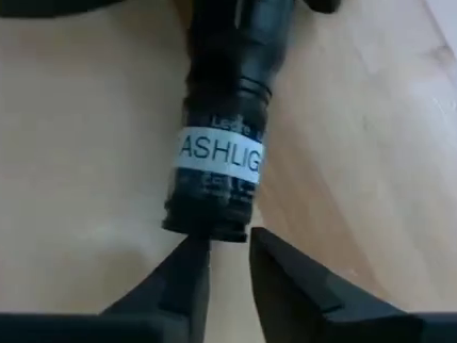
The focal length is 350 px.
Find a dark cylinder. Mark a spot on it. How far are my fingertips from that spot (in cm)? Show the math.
Where the fingertips would meet: at (238, 246), depth ≈ 10.9 cm
Dark cylinder: at (241, 22), depth ≈ 9.7 cm
Forward = object depth − fingertip depth = 9.7 − 10.9 = -1.2 cm
Right of the fingertips ≈ 0.0 cm
Down from the fingertips ≈ -6.5 cm
Straight-line distance = √(forward² + right² + down²) = √((-1.2)² + 0.0² + (-6.5)²) = 6.6 cm
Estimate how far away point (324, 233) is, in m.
0.125
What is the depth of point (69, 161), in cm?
12.9
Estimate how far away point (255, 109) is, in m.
0.100
